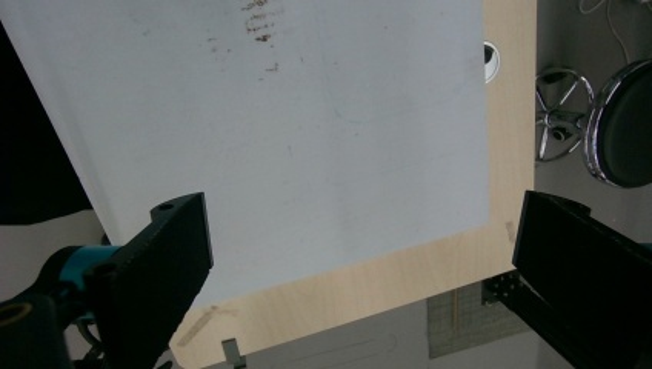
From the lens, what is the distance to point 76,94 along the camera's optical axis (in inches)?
13.65

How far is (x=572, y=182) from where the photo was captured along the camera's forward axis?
1476 mm

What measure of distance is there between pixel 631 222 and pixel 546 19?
1.120 metres

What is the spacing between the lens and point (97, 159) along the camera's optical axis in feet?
1.216

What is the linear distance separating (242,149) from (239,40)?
0.397 ft

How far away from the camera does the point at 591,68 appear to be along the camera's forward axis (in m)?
1.343

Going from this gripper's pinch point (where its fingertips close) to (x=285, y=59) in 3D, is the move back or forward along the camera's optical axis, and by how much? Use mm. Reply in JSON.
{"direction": "forward", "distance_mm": 265}

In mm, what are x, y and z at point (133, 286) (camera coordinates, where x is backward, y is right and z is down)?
(-63, -36, 19)

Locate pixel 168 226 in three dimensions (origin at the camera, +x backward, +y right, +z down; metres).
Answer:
(-0.076, -0.036, 0.010)

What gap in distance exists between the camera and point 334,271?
1.669 feet

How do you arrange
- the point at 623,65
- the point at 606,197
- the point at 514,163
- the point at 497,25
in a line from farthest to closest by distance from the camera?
the point at 606,197 → the point at 623,65 → the point at 514,163 → the point at 497,25

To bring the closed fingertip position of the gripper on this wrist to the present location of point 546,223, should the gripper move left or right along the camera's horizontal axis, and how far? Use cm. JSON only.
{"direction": "right", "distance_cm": 4.9}

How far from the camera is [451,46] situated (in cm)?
41.3

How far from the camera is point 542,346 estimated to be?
6.109 ft

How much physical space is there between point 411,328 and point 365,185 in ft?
4.599

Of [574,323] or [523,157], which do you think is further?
[523,157]

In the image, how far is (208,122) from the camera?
381 mm

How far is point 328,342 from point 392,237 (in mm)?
1240

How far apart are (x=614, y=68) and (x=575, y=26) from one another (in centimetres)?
27.8

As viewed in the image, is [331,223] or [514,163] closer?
[331,223]

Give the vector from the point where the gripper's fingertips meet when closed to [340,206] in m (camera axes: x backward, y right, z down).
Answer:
(-0.338, 0.012, 0.024)

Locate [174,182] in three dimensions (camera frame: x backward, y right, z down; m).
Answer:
(-0.395, -0.179, -0.002)

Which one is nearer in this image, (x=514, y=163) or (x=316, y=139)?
(x=316, y=139)

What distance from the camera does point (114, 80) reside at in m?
0.350

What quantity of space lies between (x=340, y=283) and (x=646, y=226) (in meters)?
1.954

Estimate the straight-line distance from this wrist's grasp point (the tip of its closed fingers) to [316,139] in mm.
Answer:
308

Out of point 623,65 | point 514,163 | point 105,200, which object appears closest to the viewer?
point 105,200
